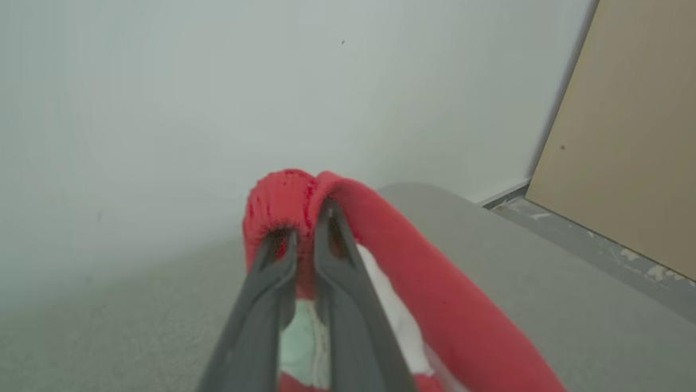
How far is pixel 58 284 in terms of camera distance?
466 mm

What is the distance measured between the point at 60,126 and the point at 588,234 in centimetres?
137.6

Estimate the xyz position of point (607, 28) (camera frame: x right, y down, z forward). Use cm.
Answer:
(68.8, -44.7, 109.8)

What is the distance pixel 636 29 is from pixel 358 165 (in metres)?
0.85

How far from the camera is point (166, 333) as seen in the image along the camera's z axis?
1.064ft

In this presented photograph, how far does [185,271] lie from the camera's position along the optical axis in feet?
1.33

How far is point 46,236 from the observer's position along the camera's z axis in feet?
1.43

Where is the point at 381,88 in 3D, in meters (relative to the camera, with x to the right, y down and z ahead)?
(0.059, -0.195, 0.723)

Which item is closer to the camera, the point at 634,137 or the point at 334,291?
the point at 334,291

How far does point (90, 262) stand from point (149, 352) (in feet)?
0.86

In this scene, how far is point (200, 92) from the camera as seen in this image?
0.50 meters

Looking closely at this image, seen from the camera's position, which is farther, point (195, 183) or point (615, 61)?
point (615, 61)

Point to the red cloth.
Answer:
(427,295)

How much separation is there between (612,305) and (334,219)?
1.670 feet

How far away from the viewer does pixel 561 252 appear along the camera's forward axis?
0.58 meters

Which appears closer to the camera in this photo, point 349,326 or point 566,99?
point 349,326

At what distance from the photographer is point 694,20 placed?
3.199 feet

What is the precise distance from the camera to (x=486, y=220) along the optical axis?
0.62 m
